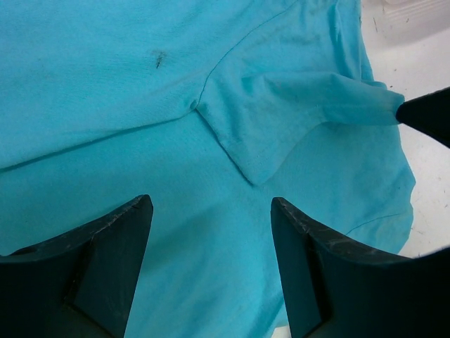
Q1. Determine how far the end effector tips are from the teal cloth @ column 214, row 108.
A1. 7.2cm

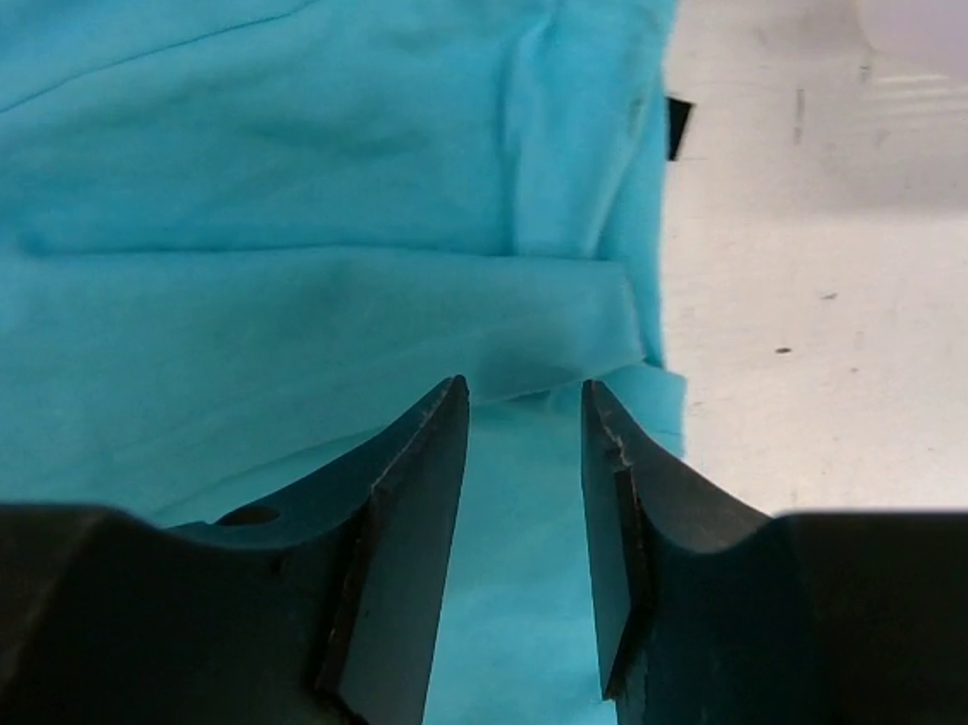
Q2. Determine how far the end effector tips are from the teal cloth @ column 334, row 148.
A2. 7.2cm

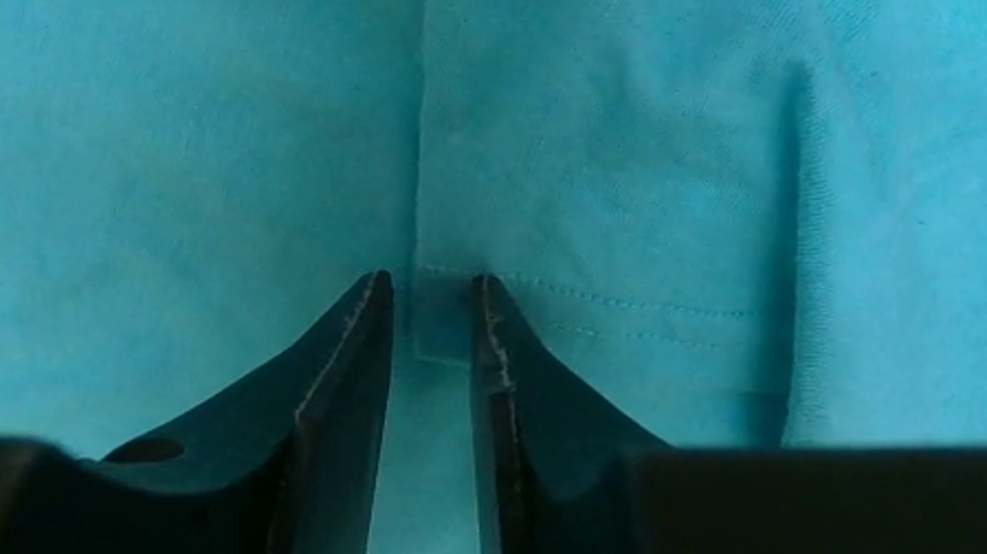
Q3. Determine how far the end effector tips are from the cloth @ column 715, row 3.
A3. 6.7cm

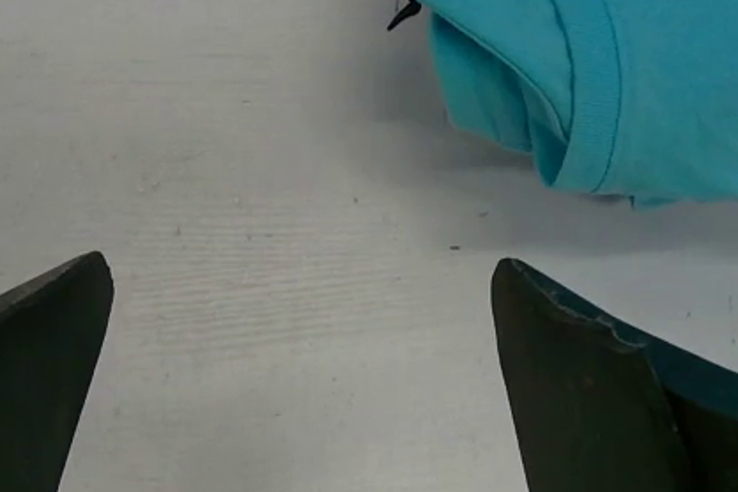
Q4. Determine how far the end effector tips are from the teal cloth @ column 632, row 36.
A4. 14.8cm

